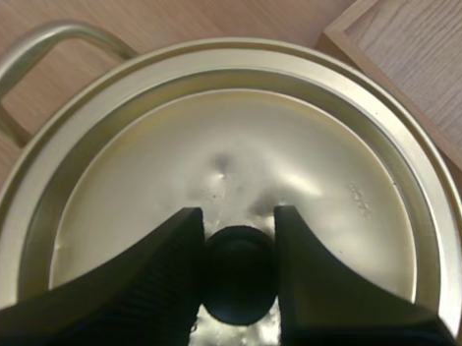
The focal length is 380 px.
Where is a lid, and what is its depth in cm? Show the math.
Pixel: (231, 127)
Opposite edges: (14, 169), (459, 201)
Apparent span = sqrt((459 - 14)**2 + (201 - 169)**2) = 446 px
Real span ~ 16.0 cm
Distance = focal length * real span / apparent span = 380 * 16.0 / 446 = 13.6 cm
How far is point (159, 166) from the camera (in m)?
0.139
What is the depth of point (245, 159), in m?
0.141
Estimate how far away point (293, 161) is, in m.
0.142
